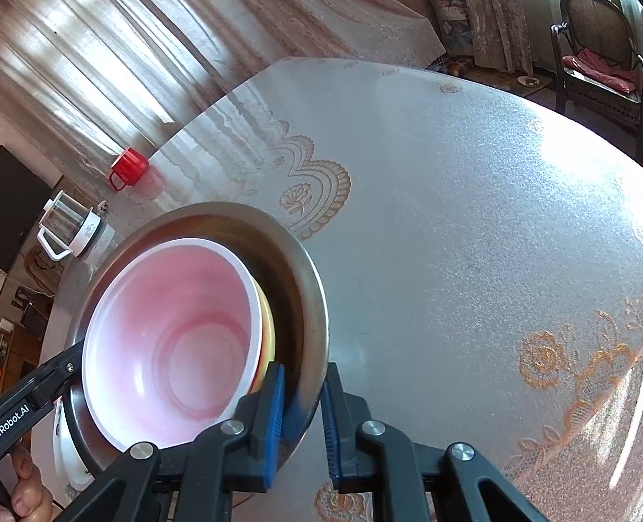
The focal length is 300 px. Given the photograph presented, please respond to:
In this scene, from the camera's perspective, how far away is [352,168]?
0.260 metres

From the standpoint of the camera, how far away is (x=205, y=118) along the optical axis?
2.219 feet

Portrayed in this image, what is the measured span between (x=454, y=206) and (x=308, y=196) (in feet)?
0.423

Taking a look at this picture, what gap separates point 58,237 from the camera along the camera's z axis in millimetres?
553

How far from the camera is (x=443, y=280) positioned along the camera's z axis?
0.163 metres

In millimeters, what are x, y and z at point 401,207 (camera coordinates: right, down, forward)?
(59, -39, 208)

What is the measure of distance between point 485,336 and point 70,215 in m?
0.882

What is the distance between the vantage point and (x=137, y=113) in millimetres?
1401

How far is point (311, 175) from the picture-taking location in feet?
0.924

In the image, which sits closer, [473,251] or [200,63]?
[473,251]

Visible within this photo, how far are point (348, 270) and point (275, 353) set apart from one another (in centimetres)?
9.1

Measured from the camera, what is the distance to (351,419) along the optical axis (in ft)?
0.257

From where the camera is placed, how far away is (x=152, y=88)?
1.348 m

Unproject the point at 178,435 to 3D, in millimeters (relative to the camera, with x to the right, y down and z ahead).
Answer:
(-78, 94, 127)

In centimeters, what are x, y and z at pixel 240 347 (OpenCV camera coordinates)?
(-4.6, 4.9, 15.7)

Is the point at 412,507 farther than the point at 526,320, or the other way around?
the point at 526,320

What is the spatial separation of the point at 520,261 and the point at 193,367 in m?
0.207

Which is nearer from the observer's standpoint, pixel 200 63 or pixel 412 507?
pixel 412 507

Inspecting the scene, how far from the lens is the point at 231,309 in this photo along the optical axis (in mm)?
159

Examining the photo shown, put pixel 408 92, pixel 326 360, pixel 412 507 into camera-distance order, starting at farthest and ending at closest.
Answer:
pixel 408 92, pixel 326 360, pixel 412 507

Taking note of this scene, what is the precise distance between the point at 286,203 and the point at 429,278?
156 millimetres

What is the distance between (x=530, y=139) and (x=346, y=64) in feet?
1.277

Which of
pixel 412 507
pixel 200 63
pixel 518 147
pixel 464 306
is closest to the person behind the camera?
pixel 412 507
